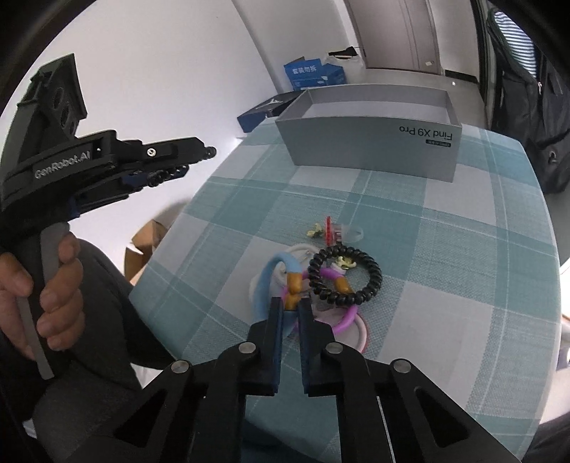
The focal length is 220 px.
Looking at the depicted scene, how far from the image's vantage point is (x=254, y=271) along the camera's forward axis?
0.19 meters

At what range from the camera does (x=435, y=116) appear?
0.18 meters

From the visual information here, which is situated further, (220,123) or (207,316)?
(220,123)

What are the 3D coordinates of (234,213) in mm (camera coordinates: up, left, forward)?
(38, 64, 239)

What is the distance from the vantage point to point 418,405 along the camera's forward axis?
4.5 cm

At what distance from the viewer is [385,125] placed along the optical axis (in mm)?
152

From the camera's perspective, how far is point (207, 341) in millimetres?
165

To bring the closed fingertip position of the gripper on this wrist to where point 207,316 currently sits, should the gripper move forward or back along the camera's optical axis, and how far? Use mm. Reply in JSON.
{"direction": "forward", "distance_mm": 49}

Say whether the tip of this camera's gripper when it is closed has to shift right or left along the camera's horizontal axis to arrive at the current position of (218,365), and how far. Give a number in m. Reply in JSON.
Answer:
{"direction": "left", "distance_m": 0.027}

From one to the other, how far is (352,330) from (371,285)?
3.2cm

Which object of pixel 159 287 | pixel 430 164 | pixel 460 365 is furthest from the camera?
pixel 159 287

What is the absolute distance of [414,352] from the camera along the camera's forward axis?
11.1 cm

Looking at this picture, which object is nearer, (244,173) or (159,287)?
(159,287)

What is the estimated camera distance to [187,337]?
0.17m

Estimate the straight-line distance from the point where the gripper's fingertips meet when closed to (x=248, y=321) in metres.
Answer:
0.05

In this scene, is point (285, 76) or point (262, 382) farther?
point (285, 76)

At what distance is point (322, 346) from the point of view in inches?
3.25

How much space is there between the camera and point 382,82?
132.9 centimetres

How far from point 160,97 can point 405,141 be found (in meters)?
0.98

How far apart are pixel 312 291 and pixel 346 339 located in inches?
1.65

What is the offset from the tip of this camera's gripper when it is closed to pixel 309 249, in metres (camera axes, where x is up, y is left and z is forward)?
(0.035, -0.013, 0.049)

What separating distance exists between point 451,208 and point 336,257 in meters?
0.11

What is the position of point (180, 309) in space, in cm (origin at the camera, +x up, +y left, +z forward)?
(-6.2, 11.1, 19.3)

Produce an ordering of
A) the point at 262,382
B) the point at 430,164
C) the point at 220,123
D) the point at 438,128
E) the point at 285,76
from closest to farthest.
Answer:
the point at 262,382 → the point at 438,128 → the point at 430,164 → the point at 220,123 → the point at 285,76

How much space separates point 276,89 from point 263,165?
119.8 centimetres

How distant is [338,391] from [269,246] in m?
0.15

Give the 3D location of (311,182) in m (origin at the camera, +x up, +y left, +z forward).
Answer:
(0.068, -0.021, 0.224)
